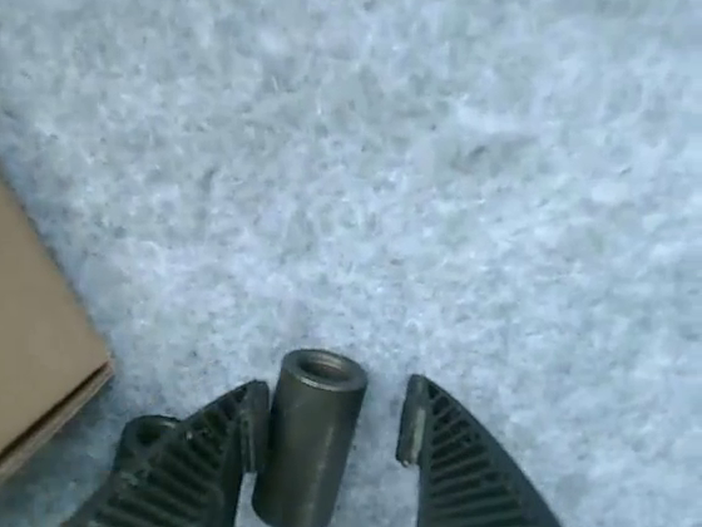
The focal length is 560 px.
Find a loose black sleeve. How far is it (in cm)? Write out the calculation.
Position in the image: (310, 439)
Endpoints: (268, 431), (348, 452)
Size in pixels = √((348 - 268)² + (452 - 431)²) = 83 px
Physical size ≈ 1.6 cm
Depth = focal length · physical size / size in pixels = 560 · 1.6 / 83 = 10.8 cm
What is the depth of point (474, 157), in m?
0.109
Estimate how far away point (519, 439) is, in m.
0.124
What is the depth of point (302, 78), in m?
0.107
